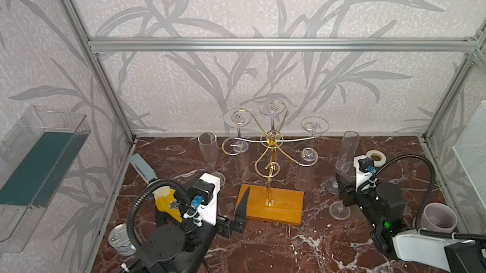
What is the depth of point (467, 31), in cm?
95.9
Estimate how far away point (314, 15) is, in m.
0.927
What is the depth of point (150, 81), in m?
1.088
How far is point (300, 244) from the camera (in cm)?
94.9
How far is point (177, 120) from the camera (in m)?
1.221
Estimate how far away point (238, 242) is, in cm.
95.5
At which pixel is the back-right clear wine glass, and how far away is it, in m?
(315, 126), 0.802 m
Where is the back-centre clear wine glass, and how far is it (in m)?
(275, 108), 0.826 m
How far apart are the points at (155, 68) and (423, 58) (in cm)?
89.2
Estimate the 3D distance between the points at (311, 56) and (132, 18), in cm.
56.0
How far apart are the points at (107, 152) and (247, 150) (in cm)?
57.4
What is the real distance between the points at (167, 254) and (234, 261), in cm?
48.8
